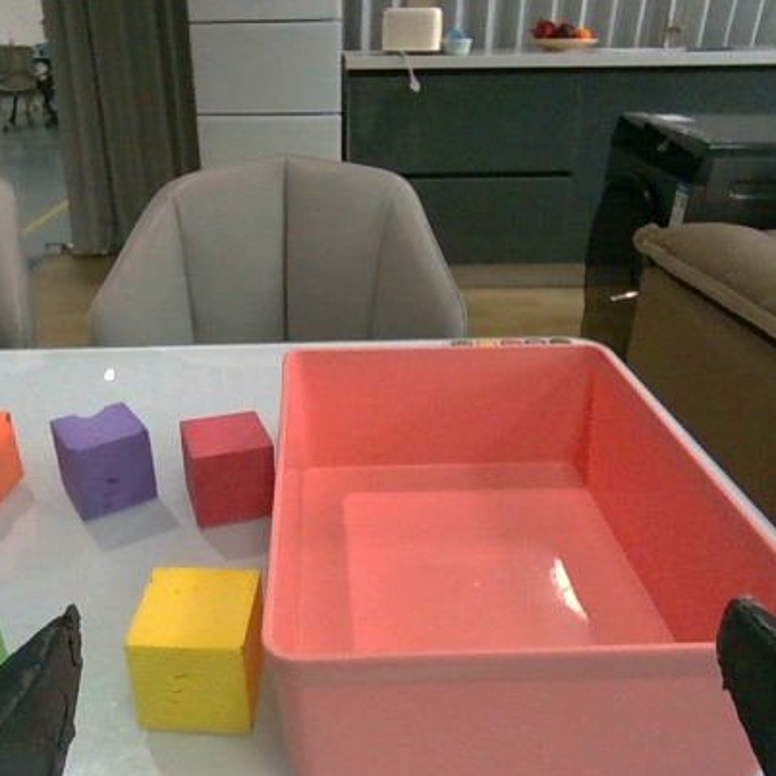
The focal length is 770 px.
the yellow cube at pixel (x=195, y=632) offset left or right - left 6.3 centimetres
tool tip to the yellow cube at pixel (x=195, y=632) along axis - 21.1 centimetres
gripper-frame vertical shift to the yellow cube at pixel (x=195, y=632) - down 19.9 centimetres
